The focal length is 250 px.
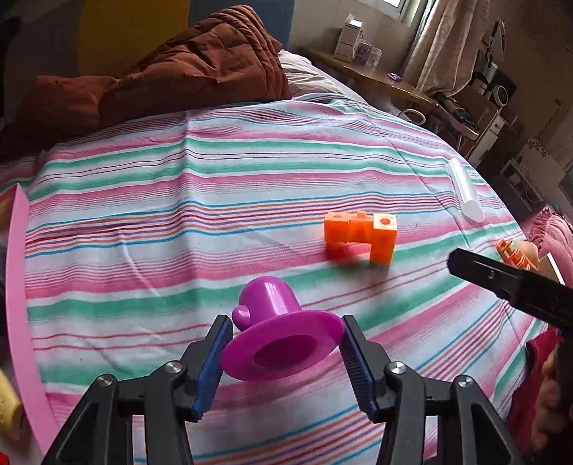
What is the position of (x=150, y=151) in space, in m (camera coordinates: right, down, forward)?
(-0.147, -0.092, 0.229)

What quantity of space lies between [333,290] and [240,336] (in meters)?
0.106

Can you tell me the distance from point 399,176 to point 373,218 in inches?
6.82

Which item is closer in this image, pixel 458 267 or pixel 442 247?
pixel 458 267

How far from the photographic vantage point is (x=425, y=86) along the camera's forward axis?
45.78 inches

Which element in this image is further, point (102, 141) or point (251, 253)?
point (102, 141)

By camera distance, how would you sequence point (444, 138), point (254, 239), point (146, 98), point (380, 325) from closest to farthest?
1. point (380, 325)
2. point (254, 239)
3. point (146, 98)
4. point (444, 138)

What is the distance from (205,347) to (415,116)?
111.7 cm

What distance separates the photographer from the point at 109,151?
0.713 feet

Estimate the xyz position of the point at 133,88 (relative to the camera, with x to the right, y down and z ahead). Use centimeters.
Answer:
(-20.0, -19.7, 23.7)

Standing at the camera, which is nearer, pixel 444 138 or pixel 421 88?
pixel 421 88

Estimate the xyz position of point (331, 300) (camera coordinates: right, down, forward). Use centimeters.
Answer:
(3.2, 4.9, 16.9)

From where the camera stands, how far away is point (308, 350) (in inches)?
3.92

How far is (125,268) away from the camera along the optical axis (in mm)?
143

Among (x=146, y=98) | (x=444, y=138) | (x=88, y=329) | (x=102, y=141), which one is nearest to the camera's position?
(x=88, y=329)

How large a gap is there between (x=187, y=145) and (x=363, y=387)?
0.260 metres

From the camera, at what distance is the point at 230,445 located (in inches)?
3.58

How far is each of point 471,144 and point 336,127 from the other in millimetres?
1892

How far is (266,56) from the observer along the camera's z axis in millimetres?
363

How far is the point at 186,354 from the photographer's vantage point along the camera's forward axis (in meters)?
0.077

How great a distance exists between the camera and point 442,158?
1.380ft

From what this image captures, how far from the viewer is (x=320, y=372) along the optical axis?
0.132 metres

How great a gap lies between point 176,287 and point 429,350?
0.196 metres
